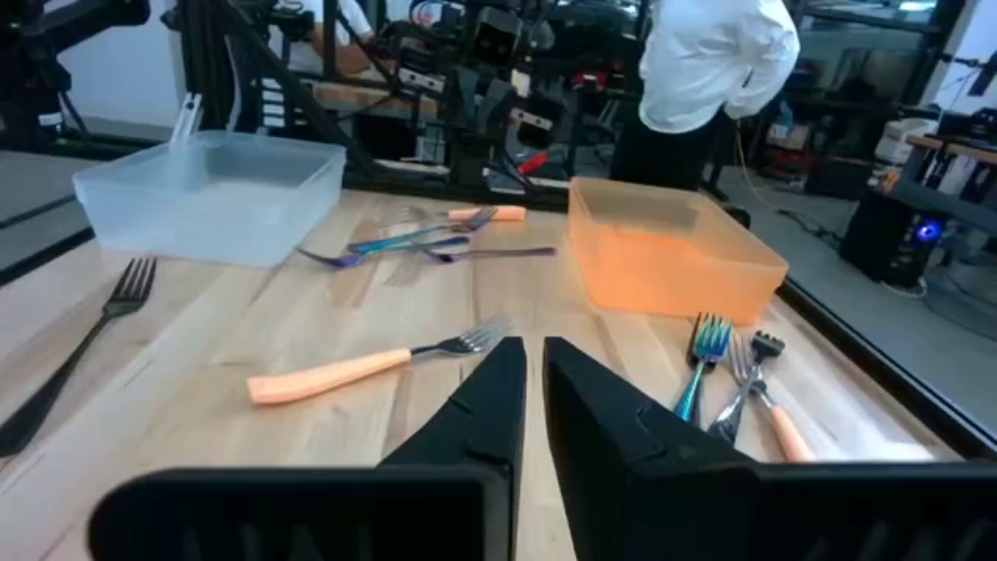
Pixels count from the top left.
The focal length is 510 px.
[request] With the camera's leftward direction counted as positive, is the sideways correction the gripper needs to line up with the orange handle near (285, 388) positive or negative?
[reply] Positive
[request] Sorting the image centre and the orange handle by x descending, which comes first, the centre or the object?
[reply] The centre
